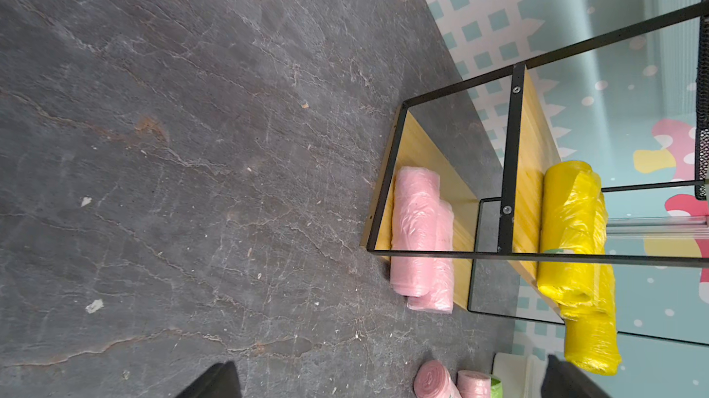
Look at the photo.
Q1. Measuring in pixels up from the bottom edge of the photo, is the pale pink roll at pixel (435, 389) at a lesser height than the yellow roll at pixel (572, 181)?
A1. yes

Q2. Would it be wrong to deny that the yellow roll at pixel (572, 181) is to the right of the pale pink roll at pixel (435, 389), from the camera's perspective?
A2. yes

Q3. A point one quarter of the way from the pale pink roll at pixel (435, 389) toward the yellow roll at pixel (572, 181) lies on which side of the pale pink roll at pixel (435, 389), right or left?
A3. right

